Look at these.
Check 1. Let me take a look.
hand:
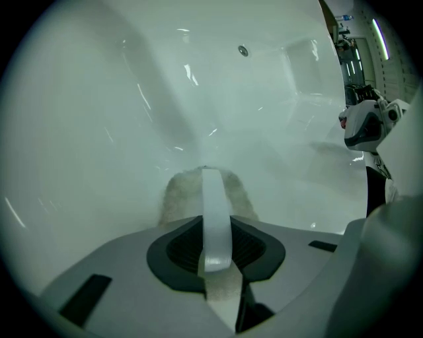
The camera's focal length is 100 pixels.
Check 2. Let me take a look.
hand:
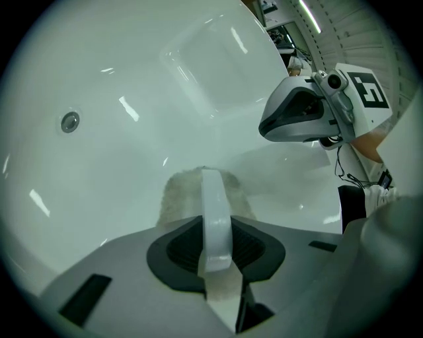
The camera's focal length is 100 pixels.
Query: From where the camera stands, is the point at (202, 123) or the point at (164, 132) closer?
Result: point at (164, 132)
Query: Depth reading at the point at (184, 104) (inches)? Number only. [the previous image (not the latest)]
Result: 10.3
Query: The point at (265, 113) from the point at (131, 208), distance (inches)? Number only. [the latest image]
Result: 15.7
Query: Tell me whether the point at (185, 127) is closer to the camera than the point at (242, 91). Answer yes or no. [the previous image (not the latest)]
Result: yes
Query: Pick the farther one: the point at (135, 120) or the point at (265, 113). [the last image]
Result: point at (135, 120)
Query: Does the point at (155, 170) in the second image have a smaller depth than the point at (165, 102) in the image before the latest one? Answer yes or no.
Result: no
